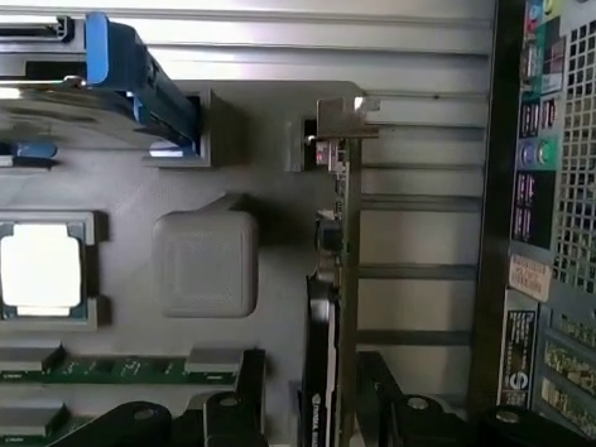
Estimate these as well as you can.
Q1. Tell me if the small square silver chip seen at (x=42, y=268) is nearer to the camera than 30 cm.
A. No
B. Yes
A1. B

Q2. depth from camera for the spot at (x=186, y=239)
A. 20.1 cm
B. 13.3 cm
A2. B

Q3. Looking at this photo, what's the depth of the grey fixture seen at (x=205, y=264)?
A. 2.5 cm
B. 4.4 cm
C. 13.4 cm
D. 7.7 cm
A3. C

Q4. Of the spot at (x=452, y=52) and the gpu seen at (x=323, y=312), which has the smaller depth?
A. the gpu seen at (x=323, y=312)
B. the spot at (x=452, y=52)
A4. A

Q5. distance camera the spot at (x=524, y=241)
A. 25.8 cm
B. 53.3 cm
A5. A

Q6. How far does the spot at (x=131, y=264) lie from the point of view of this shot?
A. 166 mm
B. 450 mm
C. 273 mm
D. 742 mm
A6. C

